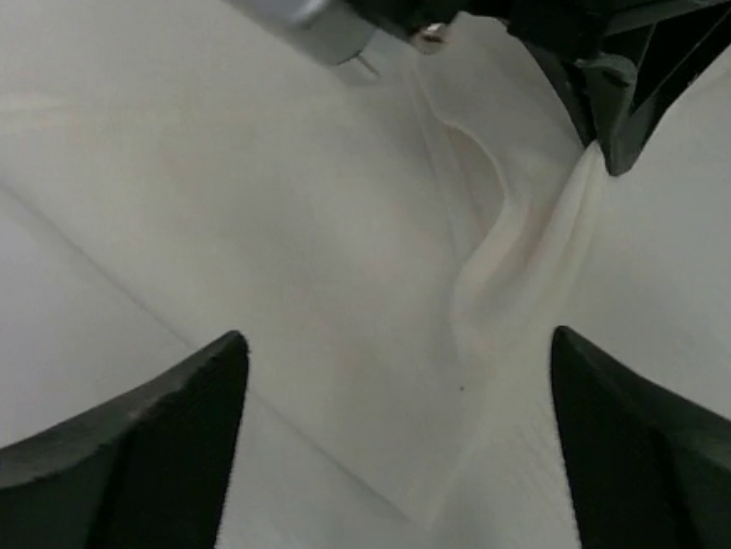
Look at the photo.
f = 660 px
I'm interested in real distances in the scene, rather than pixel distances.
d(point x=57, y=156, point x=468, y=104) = 0.173 m
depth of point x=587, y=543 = 0.121 m
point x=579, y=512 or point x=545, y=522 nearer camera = Point x=579, y=512
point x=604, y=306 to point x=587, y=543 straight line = 0.124 m
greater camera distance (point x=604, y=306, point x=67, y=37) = Point x=67, y=37
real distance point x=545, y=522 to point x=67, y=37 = 0.285 m
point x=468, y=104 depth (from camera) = 0.264 m
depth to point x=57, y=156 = 0.280 m
